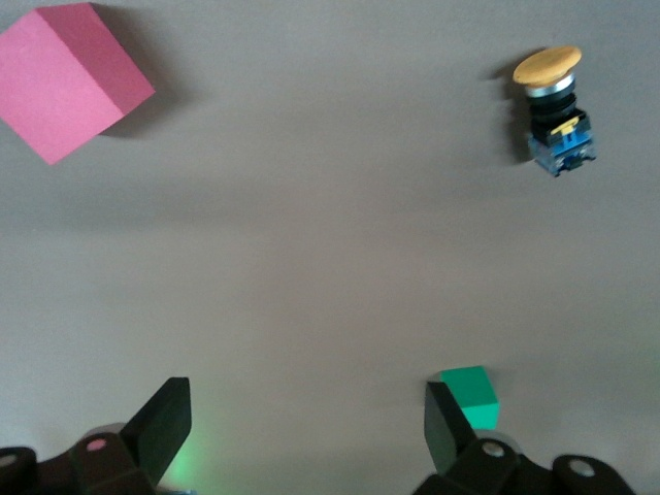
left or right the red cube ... left
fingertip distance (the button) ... 24.2 cm
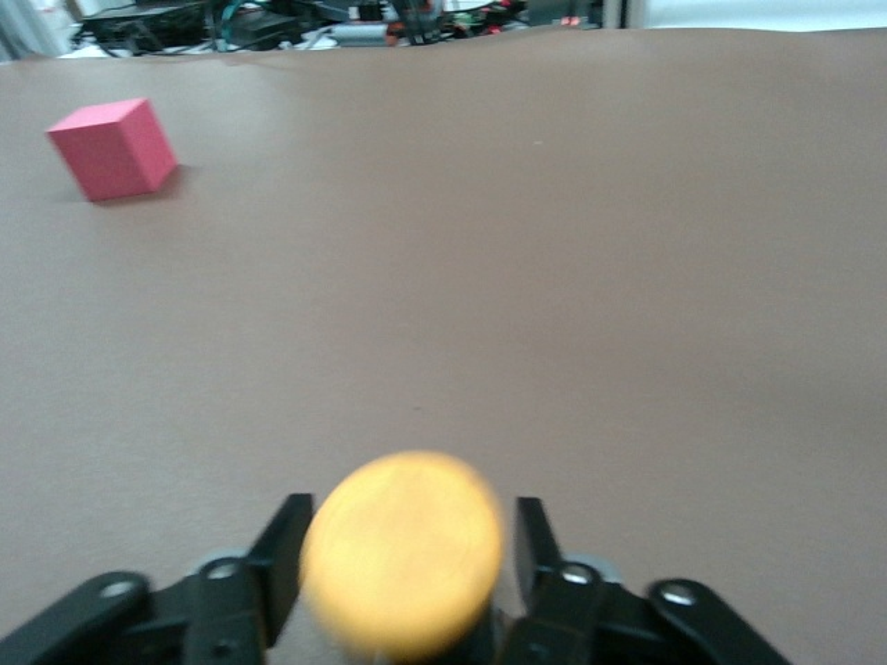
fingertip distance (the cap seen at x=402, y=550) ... 4.8 cm
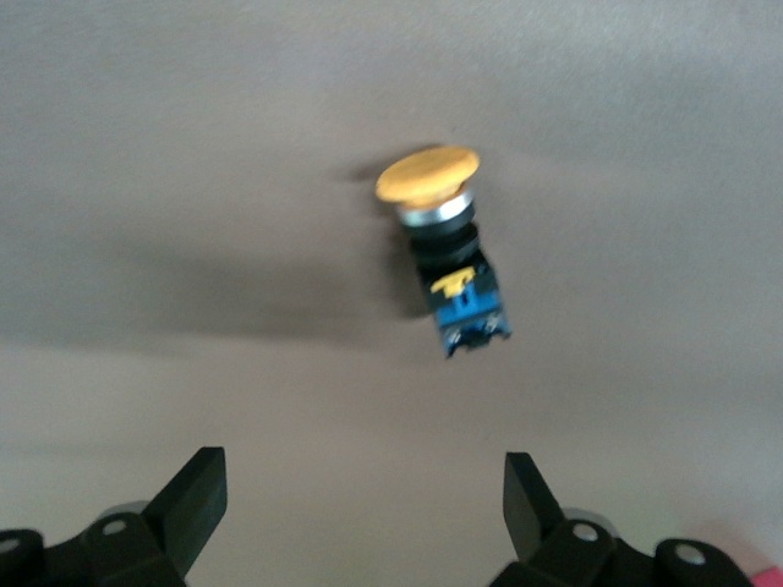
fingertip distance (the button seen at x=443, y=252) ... 8.7 cm
